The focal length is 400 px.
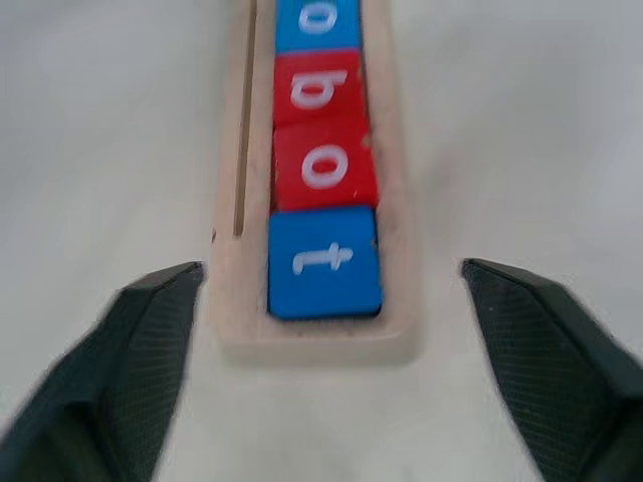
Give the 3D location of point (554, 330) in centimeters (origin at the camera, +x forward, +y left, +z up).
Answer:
(6.6, -4.0, -1.5)

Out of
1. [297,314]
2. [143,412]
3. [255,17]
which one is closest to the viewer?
[143,412]

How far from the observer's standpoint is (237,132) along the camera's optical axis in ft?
0.441

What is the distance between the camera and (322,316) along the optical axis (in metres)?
0.106

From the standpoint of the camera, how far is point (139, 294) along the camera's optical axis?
0.072 metres

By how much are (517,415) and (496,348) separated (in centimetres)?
1.4

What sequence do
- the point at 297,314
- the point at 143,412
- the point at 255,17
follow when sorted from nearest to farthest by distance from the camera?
the point at 143,412 < the point at 297,314 < the point at 255,17

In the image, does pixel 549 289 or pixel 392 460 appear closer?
pixel 549 289

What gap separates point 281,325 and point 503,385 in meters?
0.055

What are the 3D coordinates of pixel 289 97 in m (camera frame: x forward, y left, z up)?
(0.129, 0.009, 0.046)

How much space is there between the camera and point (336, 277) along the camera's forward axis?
4.17 inches

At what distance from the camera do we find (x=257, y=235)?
0.117 m

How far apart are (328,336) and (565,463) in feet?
0.190

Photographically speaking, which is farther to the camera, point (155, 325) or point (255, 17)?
point (255, 17)

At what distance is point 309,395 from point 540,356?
0.070 metres

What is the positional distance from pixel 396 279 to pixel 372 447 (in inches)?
1.91

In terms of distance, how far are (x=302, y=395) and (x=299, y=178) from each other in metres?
0.065

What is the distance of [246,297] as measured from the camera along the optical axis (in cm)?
11.1

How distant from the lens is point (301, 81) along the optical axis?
13.0 centimetres

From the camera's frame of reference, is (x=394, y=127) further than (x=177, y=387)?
Yes

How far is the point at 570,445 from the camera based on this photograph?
6.4 centimetres

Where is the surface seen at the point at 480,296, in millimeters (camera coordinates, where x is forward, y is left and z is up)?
(93, -39, -13)

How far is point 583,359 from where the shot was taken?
0.197 feet
